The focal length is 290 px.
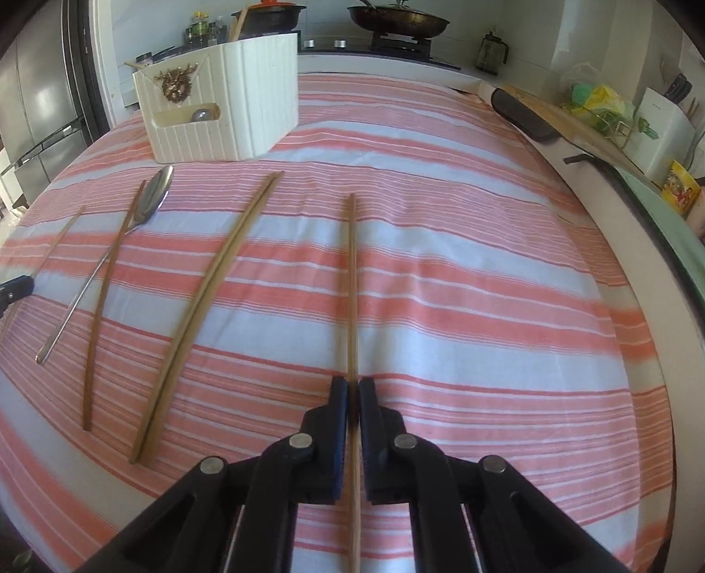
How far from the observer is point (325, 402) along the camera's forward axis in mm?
121

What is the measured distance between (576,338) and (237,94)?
12.75 inches

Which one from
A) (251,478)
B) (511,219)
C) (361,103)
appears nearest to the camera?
(251,478)

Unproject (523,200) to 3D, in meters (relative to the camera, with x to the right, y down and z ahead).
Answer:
(0.170, -0.089, 0.241)

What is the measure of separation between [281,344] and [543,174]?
0.379 m

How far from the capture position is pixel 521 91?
41.0cm

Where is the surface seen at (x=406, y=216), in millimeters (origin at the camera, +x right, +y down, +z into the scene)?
(39, -51, 203)

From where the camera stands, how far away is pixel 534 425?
0.371 ft

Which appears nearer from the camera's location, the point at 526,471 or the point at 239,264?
the point at 526,471

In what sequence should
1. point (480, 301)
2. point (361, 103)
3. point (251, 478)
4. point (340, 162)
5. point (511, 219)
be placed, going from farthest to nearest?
point (361, 103)
point (340, 162)
point (511, 219)
point (480, 301)
point (251, 478)

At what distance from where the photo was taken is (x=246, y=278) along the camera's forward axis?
161mm

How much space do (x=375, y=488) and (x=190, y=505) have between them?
4.6 cm

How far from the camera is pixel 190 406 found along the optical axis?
112 millimetres

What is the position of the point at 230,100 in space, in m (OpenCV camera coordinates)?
(-0.107, -0.167, 0.197)

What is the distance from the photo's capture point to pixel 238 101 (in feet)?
0.658

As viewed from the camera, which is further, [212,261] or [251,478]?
[212,261]

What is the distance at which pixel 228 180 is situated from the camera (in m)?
0.228

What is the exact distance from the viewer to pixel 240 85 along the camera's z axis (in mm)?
188

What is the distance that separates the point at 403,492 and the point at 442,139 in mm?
355

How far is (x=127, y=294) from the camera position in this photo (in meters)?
0.148

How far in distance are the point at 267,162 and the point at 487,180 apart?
216mm

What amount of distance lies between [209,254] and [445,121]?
1.214 feet

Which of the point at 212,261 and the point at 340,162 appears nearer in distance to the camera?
the point at 212,261
